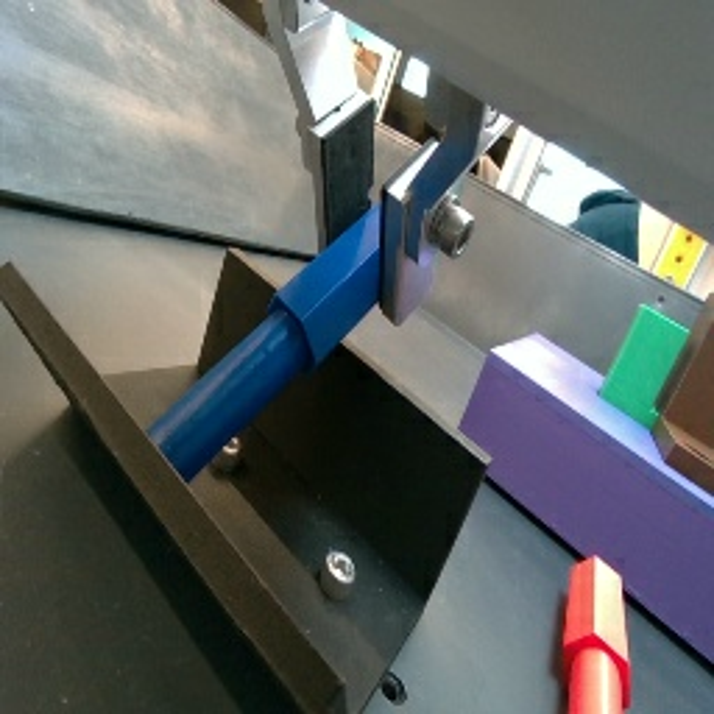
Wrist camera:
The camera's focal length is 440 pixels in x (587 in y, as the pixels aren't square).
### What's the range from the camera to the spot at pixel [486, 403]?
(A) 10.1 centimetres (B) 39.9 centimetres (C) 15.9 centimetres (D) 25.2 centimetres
D

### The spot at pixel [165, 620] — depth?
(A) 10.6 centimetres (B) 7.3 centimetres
A

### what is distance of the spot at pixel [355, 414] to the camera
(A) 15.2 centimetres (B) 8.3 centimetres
A

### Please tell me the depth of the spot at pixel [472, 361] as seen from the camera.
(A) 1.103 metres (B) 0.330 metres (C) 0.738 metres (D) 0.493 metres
D

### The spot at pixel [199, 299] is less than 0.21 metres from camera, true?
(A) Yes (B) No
B

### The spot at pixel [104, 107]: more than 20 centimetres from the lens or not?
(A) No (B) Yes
B

